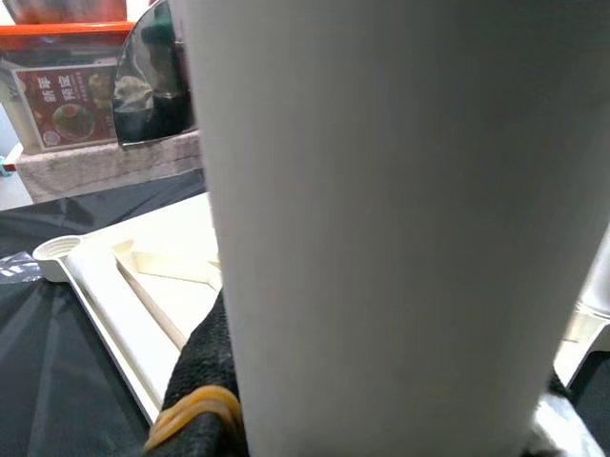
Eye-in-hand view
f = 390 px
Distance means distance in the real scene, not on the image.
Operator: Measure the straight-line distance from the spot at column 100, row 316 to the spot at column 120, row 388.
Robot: 70 mm.
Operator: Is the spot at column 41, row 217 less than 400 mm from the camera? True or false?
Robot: False.
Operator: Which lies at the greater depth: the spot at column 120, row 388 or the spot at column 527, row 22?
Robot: The spot at column 120, row 388.
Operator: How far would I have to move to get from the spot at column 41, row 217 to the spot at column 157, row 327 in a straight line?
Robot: 437 mm.
